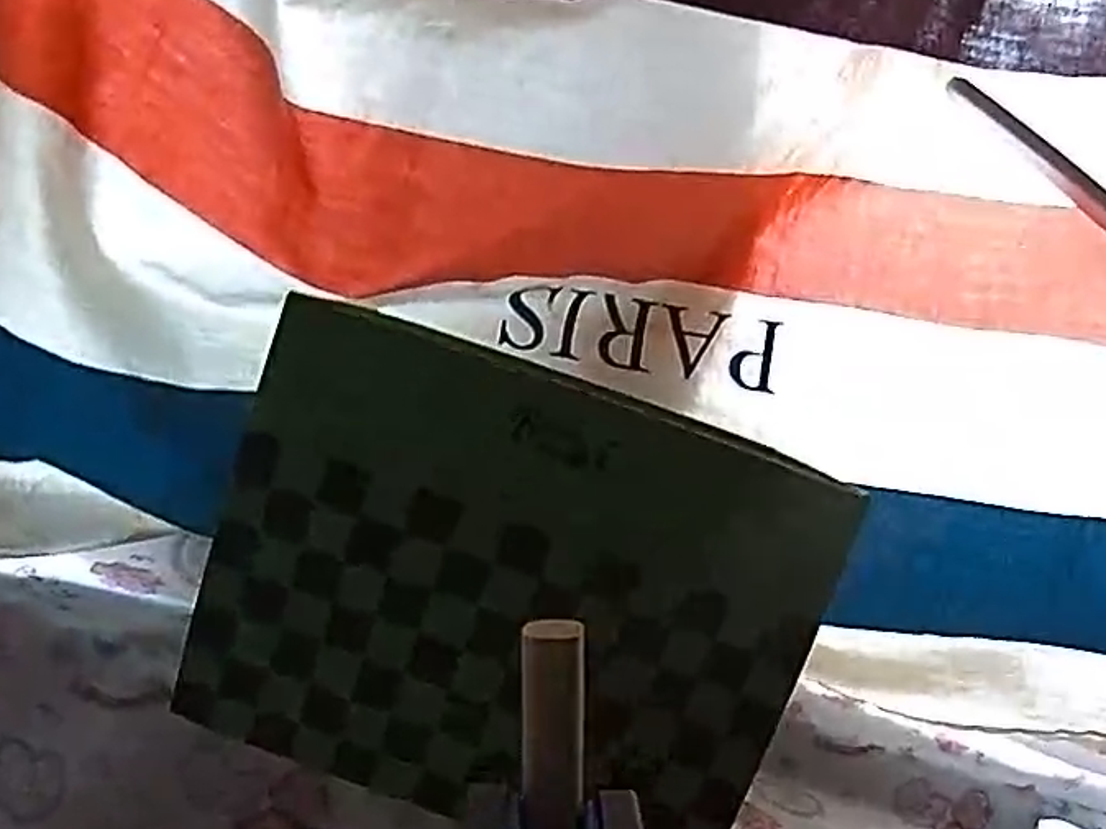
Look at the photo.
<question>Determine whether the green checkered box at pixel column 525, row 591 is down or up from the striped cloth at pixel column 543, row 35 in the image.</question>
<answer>Down</answer>
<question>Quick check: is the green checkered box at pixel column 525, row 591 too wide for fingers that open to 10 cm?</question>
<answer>Yes</answer>
